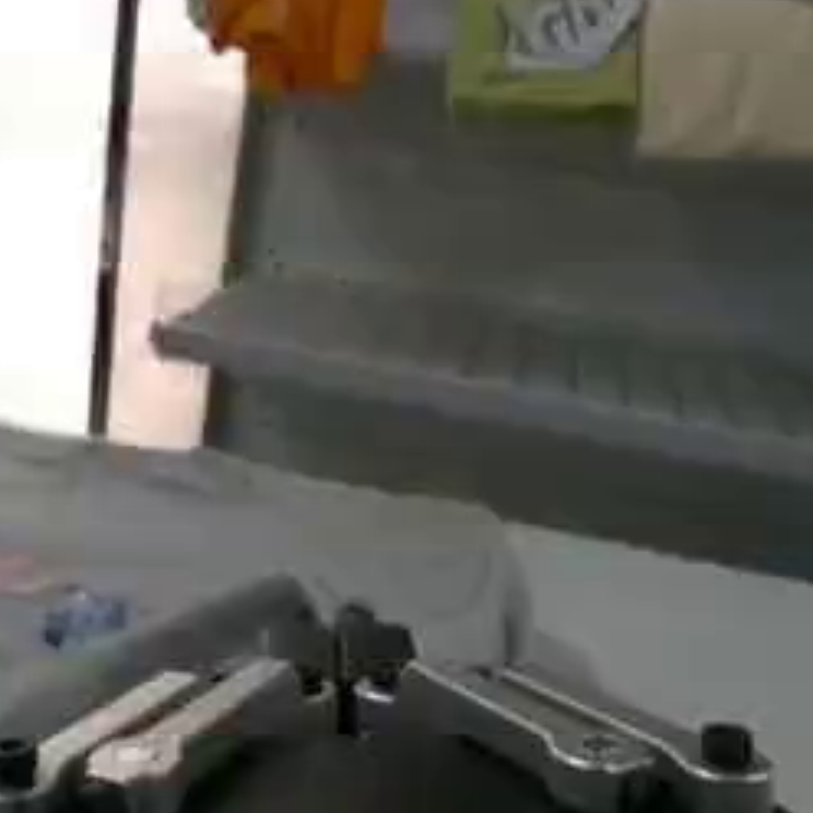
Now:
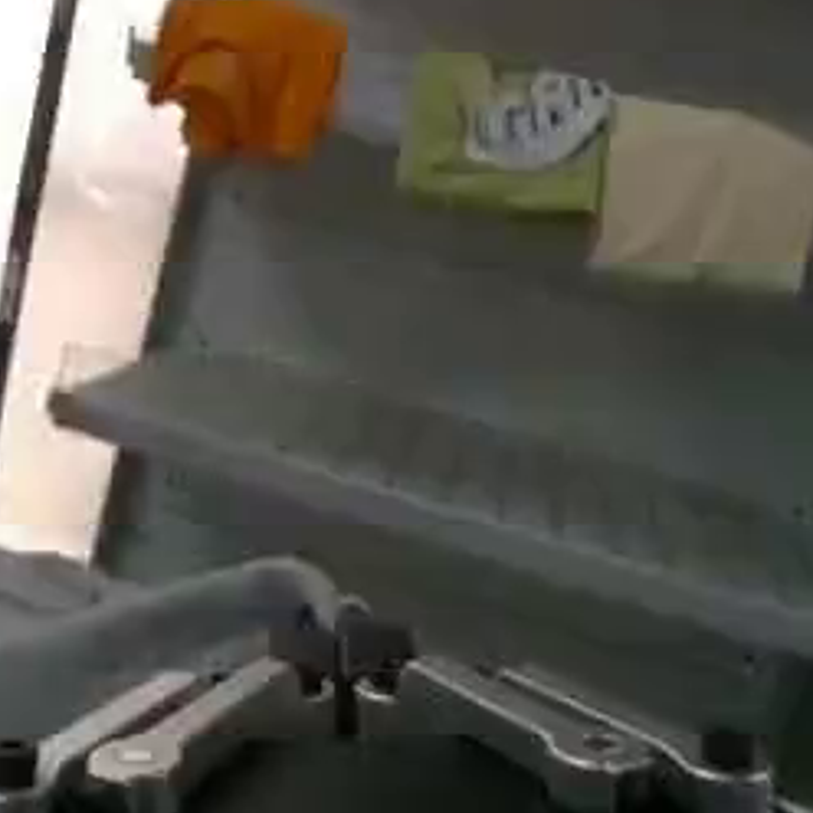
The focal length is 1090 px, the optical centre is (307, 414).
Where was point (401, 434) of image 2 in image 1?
[473, 331]
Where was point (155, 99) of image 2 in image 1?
[218, 47]
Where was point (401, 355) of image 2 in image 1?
[465, 258]
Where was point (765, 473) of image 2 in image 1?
out of view
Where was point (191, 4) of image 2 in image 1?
out of view
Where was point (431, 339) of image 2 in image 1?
[491, 239]
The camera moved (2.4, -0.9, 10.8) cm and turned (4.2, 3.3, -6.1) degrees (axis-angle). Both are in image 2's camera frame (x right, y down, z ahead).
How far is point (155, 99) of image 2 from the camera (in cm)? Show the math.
In image 1: (218, 47)
Lens distortion: small
Corrected for the turn = (218, 47) rotated by (-4.2, -3.3, 6.1) degrees = (192, 122)
Parallax in x = 192 − 155 = 37 px
Pixels from centre = 192 − 307 = -115 px
Depth = (focal length × move right − pixels from centre × move ahead) / parallax = (1090 × 2.4 − (-115) × 10.8) / 37 = (2616 − (-1242)) / 37 = 3858 / 37 = 104.3 cm
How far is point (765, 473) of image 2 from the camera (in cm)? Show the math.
In image 1: out of view, so can't triangulate
Depth by eye ≈ 133.2 cm
